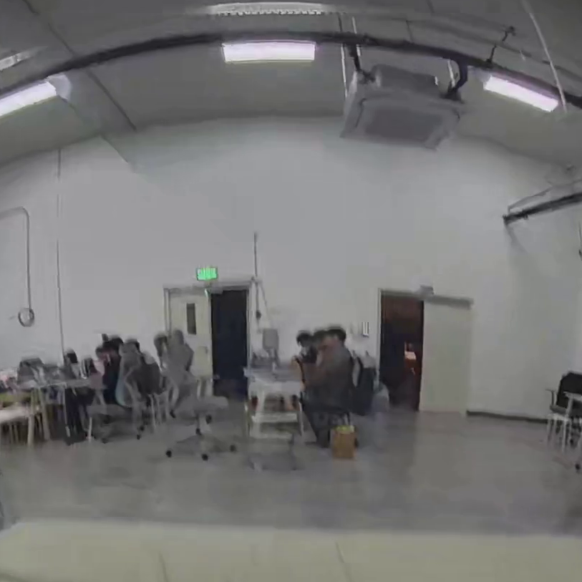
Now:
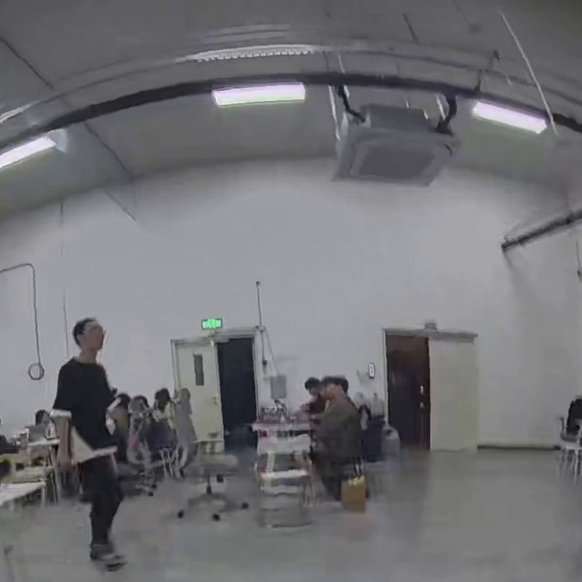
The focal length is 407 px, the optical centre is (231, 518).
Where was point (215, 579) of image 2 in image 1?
[203, 513]
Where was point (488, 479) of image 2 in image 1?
[476, 441]
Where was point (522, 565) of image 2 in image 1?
[507, 518]
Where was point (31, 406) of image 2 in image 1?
[19, 352]
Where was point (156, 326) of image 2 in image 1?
[149, 274]
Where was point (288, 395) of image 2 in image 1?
[280, 347]
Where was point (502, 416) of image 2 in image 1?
[493, 384]
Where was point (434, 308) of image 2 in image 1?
[431, 273]
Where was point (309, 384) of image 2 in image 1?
[301, 338]
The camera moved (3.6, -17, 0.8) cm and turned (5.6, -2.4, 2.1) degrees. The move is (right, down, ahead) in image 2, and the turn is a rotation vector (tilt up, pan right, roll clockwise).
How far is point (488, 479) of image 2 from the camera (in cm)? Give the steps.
Same point in image 1: (476, 441)
Lens distortion: too large to triangulate
Estimated depth: about 459.7 cm
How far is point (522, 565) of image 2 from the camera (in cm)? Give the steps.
Same point in image 1: (507, 518)
Lens distortion: too large to triangulate
Estimated depth: about 240.6 cm
